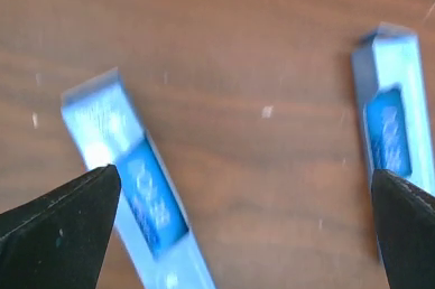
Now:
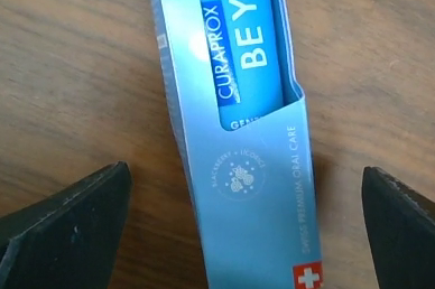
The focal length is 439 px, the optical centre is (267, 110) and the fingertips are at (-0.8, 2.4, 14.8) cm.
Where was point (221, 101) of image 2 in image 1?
[150, 246]
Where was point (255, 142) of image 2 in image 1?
[172, 261]
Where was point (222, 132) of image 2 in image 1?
[155, 264]
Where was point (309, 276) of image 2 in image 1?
out of view
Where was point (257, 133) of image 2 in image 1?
[172, 257]
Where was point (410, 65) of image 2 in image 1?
[255, 185]
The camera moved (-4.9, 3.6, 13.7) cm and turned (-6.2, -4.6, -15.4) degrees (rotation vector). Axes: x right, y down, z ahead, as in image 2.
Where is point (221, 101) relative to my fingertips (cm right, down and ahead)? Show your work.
Match in image 1: (150, 246)
Lens distortion: small
With the camera's turn undone = (150, 246) rotated by (6.2, 4.6, 15.4) degrees = (165, 164)
Disparity in y = 164 - 101 = 63 px
Pixels from centre = 164 - 110 = 54 px
Depth = (focal length * move down - pixels from centre * move ahead) / disparity = (439 * 3.6 - 54 * 13.7) / 63 = (1580.4 - 739.8) / 63 = 840.6 / 63 = 13.3 cm
Right of the camera = (x - centre x) * depth / focal length = (221 - 267) * 13.3 / 439 = -1.4 cm
Down from the camera = (y - centre y) * depth / focal length = (101 - 110) * 13.3 / 439 = -0.3 cm
Offset = (right, down, depth) - fingertips = (-1.4, -0.3, 13.3) - (-0.8, 2.4, 14.8) = (-0.6, -2.7, -1.5) cm
Is that point where the fingertips would close? no
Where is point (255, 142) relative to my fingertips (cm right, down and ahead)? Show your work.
Match in image 1: (172, 261)
Lens distortion: small
With the camera's turn undone = (172, 261) rotated by (6.2, 4.6, 15.4) degrees = (181, 184)
Disparity in x = 181 - 255 = -74 px
Pixels from centre = 181 - 267 = -86 px
Depth = (focal length * move right - pixels from centre * move ahead) / disparity = (439 * (-4.9) - (-86) * 13.7) / (-74) = (-2151.1 - (-1178.2)) / (-74) = -972.9 / (-74) = 13.1 cm
Right of the camera = (x - centre x) * depth / focal length = (255 - 267) * 13.1 / 439 = -0.4 cm
Down from the camera = (y - centre y) * depth / focal length = (142 - 110) * 13.1 / 439 = 1.0 cm
Offset = (right, down, depth) - fingertips = (-0.4, 1.0, 13.1) - (-0.8, 2.4, 14.8) = (0.4, -1.4, -1.7) cm
Is that point where the fingertips would close? no
